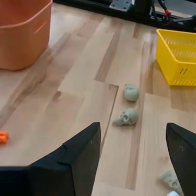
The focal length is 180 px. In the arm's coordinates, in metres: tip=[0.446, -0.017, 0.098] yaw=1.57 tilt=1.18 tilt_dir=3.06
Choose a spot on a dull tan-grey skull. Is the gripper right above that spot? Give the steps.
Dull tan-grey skull: at (125, 117)
Going straight down, the gripper lands at: (109, 190)
Offset right in the image ≈ 0.015 m
Offset up in the image ≈ 0.087 m
Image right, in the arm's axes = (cos(yaw), sin(yaw)) = (cos(1.57), sin(1.57)) = (0.001, 1.000)
Image up, in the arm's axes = (-sin(yaw), cos(yaw)) = (-1.000, 0.001)
Move = offset right × image right + offset up × image up = 0.015 × (0.001, 1.000) + 0.087 × (-1.000, 0.001) = (-0.087, 0.015) m
New position = tip + move = (0.446, -0.017) + (-0.087, 0.015) = (0.359, -0.002) m
Distance to move = √((-0.087)² + 0.015²) = 0.088 m
Lined up (within 0.02 m)? 0.088 ≥ 0.02, so no
